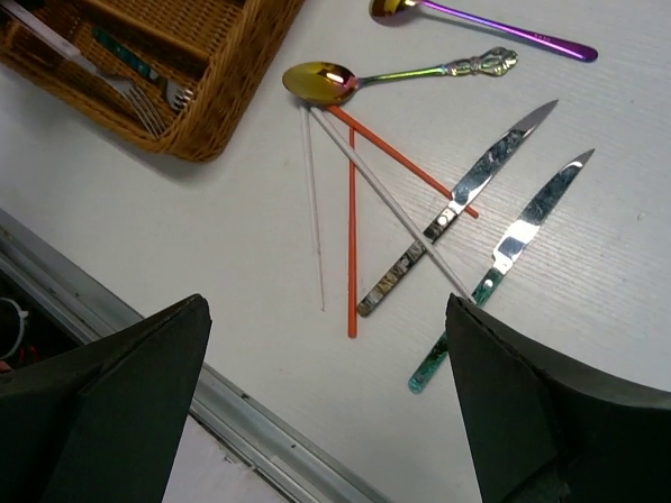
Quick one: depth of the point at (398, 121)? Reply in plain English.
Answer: The point at (398, 121) is at a depth of 393 mm.
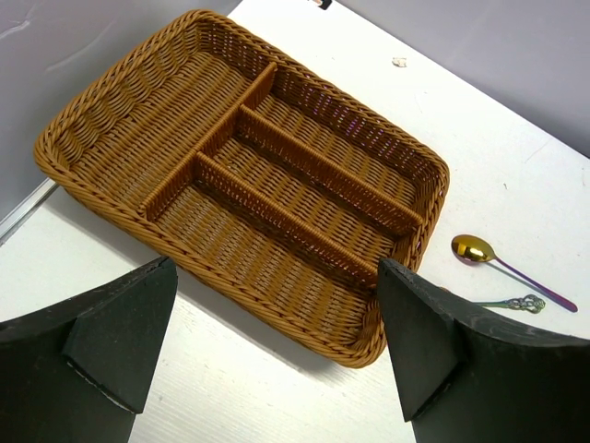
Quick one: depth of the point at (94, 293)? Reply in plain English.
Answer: The point at (94, 293) is at a depth of 102 mm.
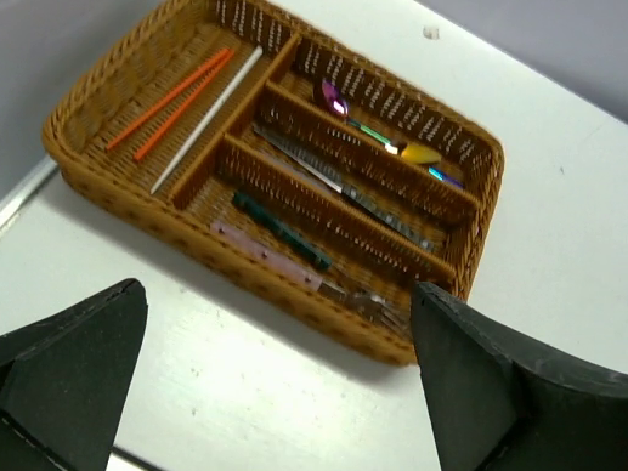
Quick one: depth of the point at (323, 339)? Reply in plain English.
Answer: The point at (323, 339) is at a depth of 445 mm.
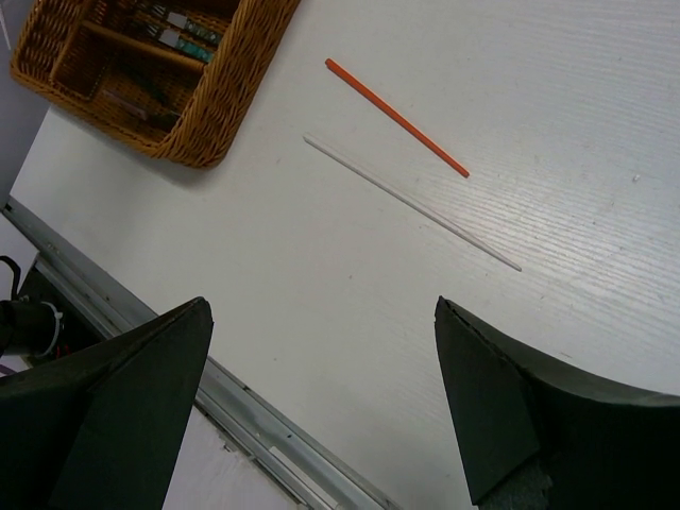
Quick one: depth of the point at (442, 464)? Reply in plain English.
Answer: The point at (442, 464) is at a depth of 300 mm.
